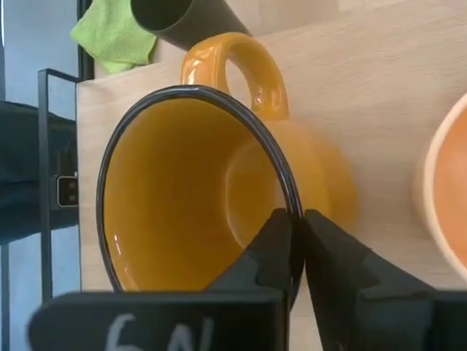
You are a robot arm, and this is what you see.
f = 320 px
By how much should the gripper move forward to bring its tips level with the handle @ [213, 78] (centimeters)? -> 3.6 cm along the approach axis.
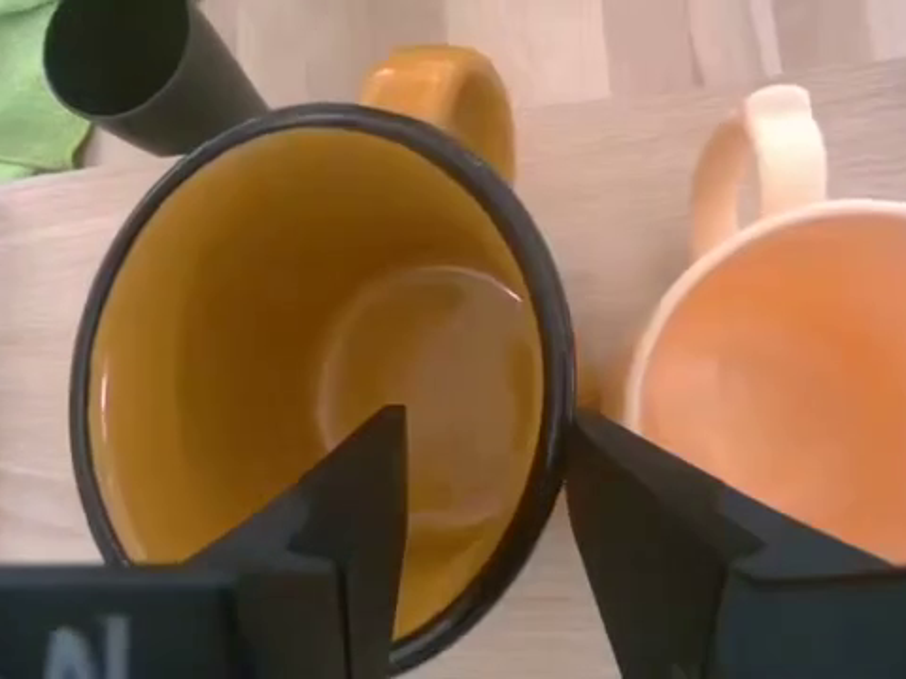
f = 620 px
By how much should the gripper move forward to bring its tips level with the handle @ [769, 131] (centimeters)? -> 4.1 cm along the approach axis.
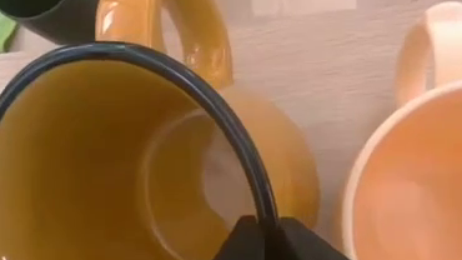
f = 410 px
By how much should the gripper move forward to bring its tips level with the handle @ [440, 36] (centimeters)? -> 4.3 cm along the approach axis.
